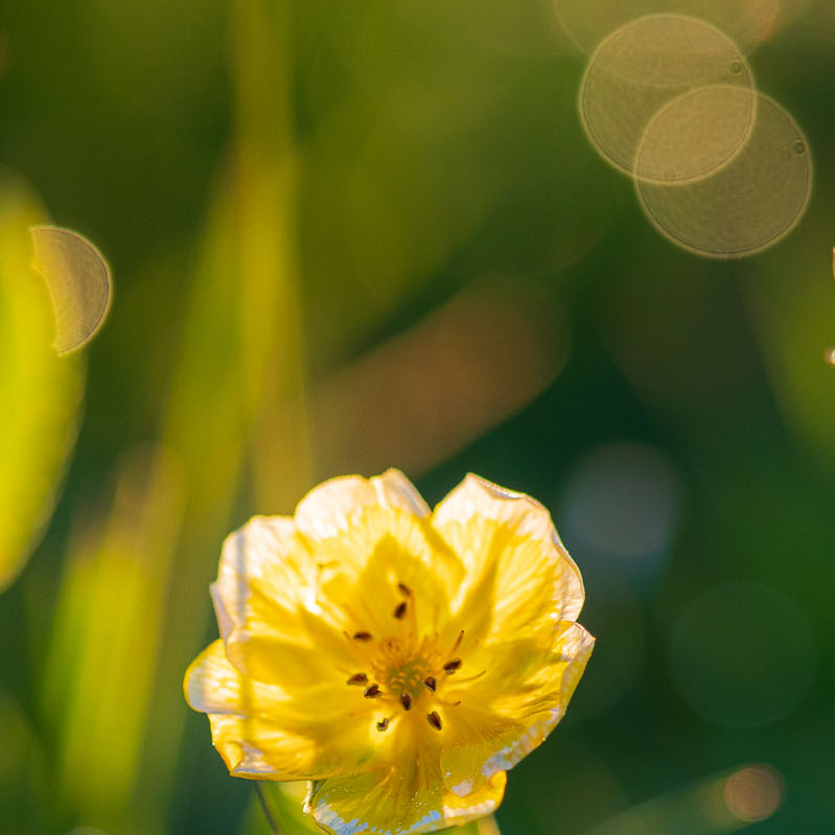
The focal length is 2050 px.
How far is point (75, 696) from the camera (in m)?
0.118
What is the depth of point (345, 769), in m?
0.079
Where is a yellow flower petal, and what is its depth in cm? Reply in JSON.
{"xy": [396, 806], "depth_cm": 7.9}
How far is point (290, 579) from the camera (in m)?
0.081
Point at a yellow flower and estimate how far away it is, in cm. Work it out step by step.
Pixel: (392, 650)
Edges: (211, 725), (581, 577)
Size in the image = sqrt((581 - 211)^2 + (725 - 577)^2) = 399 px
True size ≈ 1.6 cm
Distance = focal length * true size / size in the image = 2050 * 1.6 / 399 = 8.2 cm
